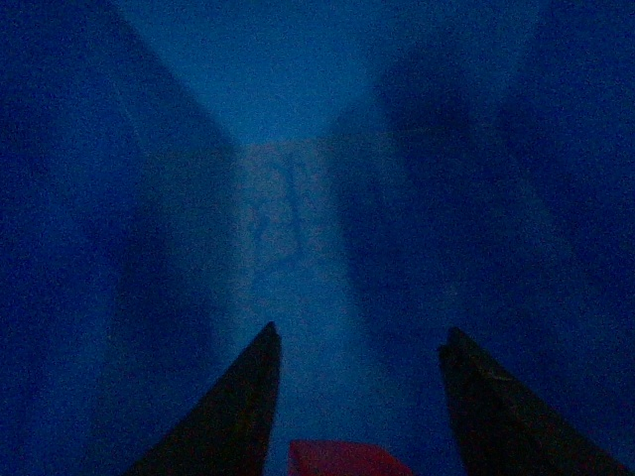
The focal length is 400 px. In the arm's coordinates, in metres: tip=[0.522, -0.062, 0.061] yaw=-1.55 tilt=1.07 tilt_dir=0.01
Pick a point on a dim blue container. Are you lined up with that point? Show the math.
Dim blue container: at (298, 227)
Spot straight below the gripper: (341, 412)
Error right in the picture ≈ -0.029 m
Error up in the picture ≈ 0.126 m
Picture right, in the arm's axes = (cos(yaw), sin(yaw)) = (cos(-1.55), sin(-1.55)) = (0.021, -1.000)
Picture up, in the arm's axes = (-sin(yaw), cos(yaw)) = (1.000, 0.021)
Move = error right × picture right + error up × picture up = -0.029 × (0.021, -1.000) + 0.126 × (1.000, 0.021) = (0.125, 0.032) m
Target = tip + move = (0.522, -0.062) + (0.125, 0.032) = (0.647, -0.030) m
Length of the move = √(0.125² + 0.032²) = 0.129 m
Lined up (within 0.02 m)? 0.129 ≥ 0.02, so no
